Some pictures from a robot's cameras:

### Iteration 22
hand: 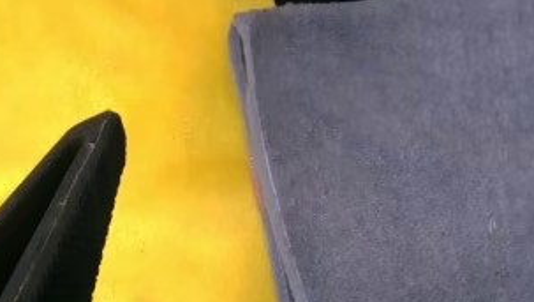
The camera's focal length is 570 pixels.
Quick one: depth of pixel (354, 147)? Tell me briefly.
Looking through the camera, pixel (354, 147) is about 28.8cm away.
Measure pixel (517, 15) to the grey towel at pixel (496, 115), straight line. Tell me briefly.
Pixel (517, 15) and the grey towel at pixel (496, 115) are 6.2cm apart.
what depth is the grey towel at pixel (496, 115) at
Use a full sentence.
The camera is separated from the grey towel at pixel (496, 115) by 30.6cm.

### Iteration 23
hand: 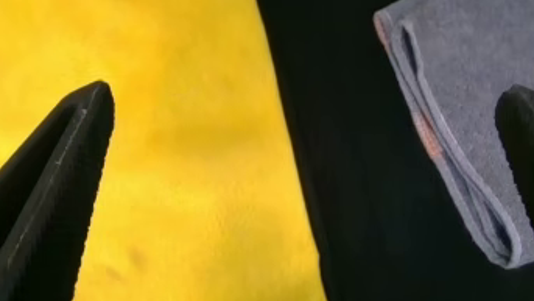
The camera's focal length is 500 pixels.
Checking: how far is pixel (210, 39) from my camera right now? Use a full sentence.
From where the picture was taken, pixel (210, 39) is about 28.2cm away.
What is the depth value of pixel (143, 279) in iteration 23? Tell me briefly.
Pixel (143, 279) in iteration 23 is at a depth of 25.2cm.
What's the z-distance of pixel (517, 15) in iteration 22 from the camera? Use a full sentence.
The z-distance from the camera to pixel (517, 15) in iteration 22 is 32.4cm.

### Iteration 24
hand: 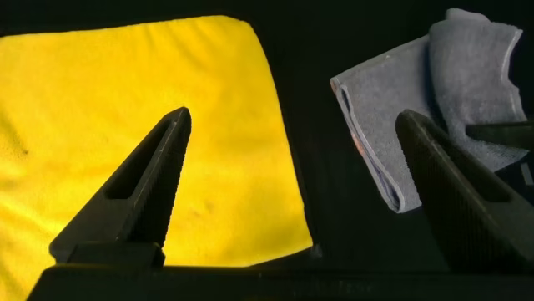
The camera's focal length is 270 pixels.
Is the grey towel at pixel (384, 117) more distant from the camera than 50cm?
No
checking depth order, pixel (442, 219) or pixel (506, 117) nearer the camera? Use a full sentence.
Between pixel (442, 219) and pixel (506, 117), the lens is nearest to pixel (442, 219).
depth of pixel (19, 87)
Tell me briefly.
In this image, the depth of pixel (19, 87) is roughly 24.8cm.

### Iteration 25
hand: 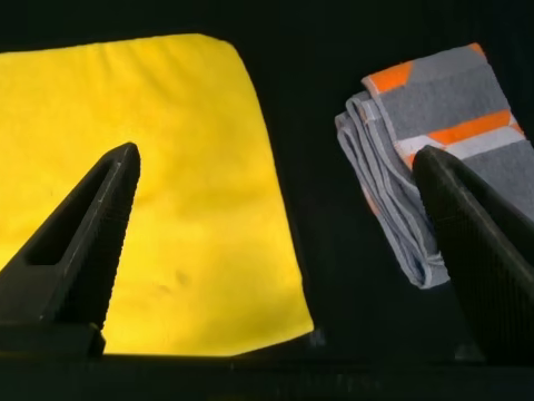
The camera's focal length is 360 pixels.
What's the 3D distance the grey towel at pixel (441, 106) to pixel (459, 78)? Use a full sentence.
The direct distance between the grey towel at pixel (441, 106) and pixel (459, 78) works out to 4.4cm.
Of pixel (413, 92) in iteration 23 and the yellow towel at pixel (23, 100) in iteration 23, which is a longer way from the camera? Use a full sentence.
Comparing how far pixel (413, 92) in iteration 23 and the yellow towel at pixel (23, 100) in iteration 23 are from the camera, the farther is pixel (413, 92) in iteration 23.
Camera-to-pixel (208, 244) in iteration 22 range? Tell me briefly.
From the lens, pixel (208, 244) in iteration 22 is about 26.3cm away.
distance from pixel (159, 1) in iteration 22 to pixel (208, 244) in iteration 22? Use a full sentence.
distance from pixel (159, 1) in iteration 22 to pixel (208, 244) in iteration 22 is roughly 12.1cm
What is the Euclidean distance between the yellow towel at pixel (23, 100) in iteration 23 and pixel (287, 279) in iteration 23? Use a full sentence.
Between the yellow towel at pixel (23, 100) in iteration 23 and pixel (287, 279) in iteration 23, the distance is 16.7cm.
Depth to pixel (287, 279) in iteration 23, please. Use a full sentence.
The picture puts pixel (287, 279) in iteration 23 at a depth of 27.1cm.
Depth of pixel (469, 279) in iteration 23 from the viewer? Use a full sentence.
The estimated depth of pixel (469, 279) in iteration 23 from the camera is 30.3cm.
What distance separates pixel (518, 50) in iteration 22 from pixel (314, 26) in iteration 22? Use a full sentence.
As the crow flies, pixel (518, 50) in iteration 22 to pixel (314, 26) in iteration 22 is 11.7cm.
